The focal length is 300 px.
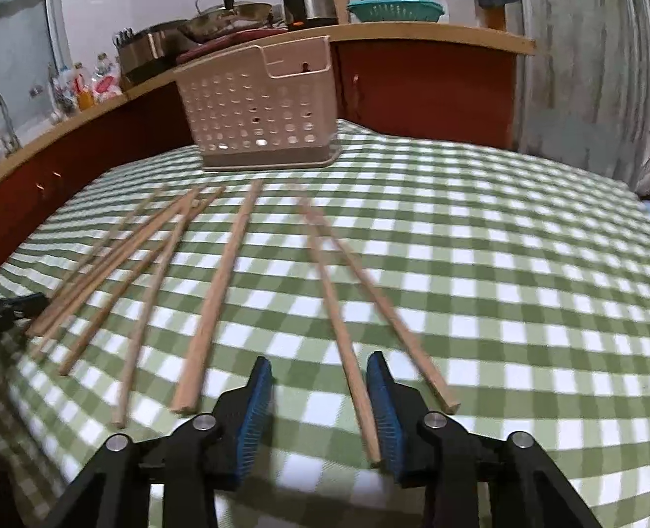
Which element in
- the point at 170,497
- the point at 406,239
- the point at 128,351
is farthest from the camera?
the point at 406,239

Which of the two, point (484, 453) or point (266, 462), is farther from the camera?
point (266, 462)

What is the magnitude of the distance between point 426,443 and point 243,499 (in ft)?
0.252

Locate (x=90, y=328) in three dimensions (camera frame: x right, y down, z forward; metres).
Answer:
(-0.166, 0.042, 0.162)

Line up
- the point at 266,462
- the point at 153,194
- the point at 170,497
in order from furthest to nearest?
the point at 153,194 → the point at 266,462 → the point at 170,497

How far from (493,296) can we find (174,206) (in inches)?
11.86

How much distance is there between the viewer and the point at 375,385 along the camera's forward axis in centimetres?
10.2

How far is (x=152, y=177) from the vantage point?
0.409 metres

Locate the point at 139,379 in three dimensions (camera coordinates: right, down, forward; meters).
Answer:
(-0.104, 0.063, 0.136)

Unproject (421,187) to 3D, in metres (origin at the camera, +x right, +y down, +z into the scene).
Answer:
(0.087, -0.070, 0.258)

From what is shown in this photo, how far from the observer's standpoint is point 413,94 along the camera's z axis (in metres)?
0.544

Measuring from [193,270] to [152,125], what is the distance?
898 mm

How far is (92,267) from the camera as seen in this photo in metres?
0.229

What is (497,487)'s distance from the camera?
0.169ft

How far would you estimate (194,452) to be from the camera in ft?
0.191

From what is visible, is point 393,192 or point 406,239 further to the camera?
point 393,192

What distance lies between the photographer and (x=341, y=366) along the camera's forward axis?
0.132 m

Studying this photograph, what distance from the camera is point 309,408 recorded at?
11.7 centimetres

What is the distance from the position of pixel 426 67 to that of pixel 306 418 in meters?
0.639

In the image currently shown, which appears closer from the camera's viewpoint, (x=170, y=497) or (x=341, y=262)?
(x=170, y=497)

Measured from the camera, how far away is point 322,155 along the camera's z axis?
312mm

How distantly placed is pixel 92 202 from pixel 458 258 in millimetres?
546

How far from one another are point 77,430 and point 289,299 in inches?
6.03
